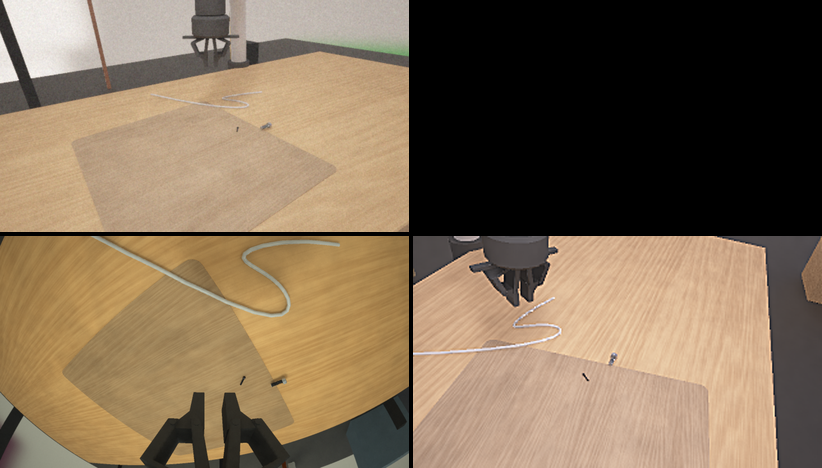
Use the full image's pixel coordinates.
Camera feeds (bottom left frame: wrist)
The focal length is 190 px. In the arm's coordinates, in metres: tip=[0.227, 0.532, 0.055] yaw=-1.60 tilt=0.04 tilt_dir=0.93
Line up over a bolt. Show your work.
Bolt: at (242, 380)
Going straight down, the gripper lands at: (213, 325)
Gap right in the picture ≈ 0.053 m
Gap up in the picture ≈ -0.094 m
Picture right, in the arm's axes = (cos(yaw), sin(yaw)) = (cos(-1.60), sin(-1.60)) = (-0.029, -1.000)
Picture up, in the arm's axes = (-sin(yaw), cos(yaw)) = (1.000, -0.029)
Move = gap right × picture right + gap up × picture up = 0.053 × (-0.029, -1.000) + (-0.094) × (1.000, -0.029) = (-0.096, -0.050) m
Goal = tip + move = (0.227, 0.532) + (-0.096, -0.050) = (0.131, 0.482) m
Length of the move = √((-0.096)² + (-0.050)²) = 0.108 m
Lined up already (within 0.02 m)? 0.108 ≥ 0.02, so no
